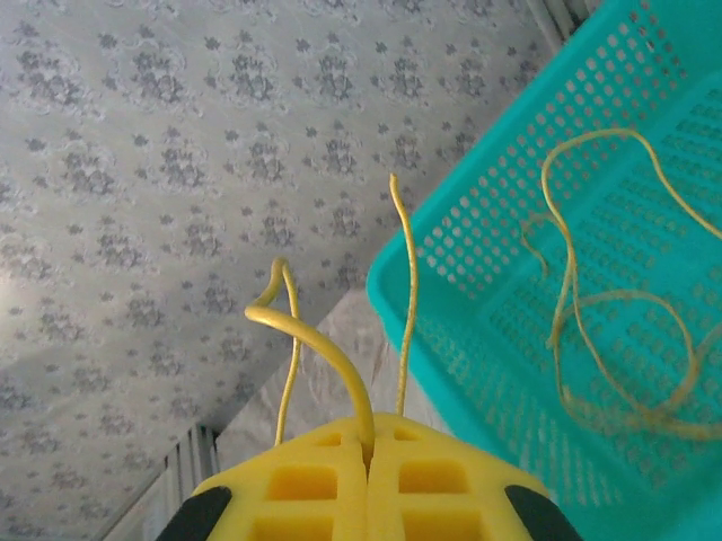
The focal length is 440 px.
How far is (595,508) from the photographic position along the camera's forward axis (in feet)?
0.736

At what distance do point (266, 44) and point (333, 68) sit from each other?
0.236 ft

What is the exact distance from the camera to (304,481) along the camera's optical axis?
0.236ft

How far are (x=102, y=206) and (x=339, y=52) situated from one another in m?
0.290

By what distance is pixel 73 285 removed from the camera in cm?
47.5

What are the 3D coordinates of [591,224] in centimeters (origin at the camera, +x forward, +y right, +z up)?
(36.0, 18.8, 3.8)

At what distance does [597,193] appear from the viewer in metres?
0.369

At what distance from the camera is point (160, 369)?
1.872 feet

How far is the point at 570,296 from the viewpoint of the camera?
342mm

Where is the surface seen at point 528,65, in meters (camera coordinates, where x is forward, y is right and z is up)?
(0.548, 0.208, 0.257)

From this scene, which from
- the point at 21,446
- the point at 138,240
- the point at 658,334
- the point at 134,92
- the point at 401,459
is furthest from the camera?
the point at 21,446

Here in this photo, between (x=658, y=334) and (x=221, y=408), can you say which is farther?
(x=221, y=408)

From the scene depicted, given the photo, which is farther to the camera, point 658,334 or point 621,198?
point 621,198

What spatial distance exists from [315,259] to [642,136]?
1.238ft

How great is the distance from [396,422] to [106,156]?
17.57 inches

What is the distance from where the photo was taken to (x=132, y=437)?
24.05 inches

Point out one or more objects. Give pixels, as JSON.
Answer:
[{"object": "cable", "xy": [328, 351]}]

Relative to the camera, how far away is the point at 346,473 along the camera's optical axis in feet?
0.220
